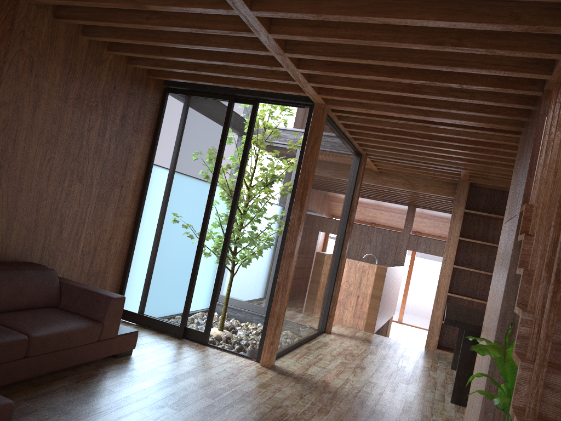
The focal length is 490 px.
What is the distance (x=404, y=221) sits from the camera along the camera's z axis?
9241 mm

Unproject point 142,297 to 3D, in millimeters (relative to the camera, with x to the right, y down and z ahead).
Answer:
(-1387, 802, 4604)

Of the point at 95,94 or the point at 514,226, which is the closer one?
the point at 514,226

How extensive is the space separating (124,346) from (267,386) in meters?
1.10

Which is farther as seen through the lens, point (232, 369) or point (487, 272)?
point (487, 272)

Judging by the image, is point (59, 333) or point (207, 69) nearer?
point (59, 333)

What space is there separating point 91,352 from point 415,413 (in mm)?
2422

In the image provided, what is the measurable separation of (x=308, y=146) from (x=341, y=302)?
3356 millimetres

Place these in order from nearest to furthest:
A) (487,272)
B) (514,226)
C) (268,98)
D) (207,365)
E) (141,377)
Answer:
(514,226)
(141,377)
(207,365)
(268,98)
(487,272)

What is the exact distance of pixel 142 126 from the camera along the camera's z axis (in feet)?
14.9

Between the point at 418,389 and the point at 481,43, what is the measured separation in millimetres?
3146

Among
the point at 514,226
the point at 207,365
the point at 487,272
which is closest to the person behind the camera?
the point at 514,226

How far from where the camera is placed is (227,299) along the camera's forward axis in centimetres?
547

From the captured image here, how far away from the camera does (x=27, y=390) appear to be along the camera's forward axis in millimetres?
2732

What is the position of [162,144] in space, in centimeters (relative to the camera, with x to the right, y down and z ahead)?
(-122, -66, 469)

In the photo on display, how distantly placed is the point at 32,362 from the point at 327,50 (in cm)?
255

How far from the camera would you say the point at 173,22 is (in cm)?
310

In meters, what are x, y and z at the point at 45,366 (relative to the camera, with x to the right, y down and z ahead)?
(-1.44, 0.91, 2.88)

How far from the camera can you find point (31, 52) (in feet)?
10.8

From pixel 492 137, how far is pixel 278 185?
118 inches

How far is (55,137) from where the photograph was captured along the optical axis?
11.9ft

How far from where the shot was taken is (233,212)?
14.5 feet

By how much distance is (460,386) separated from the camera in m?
4.20
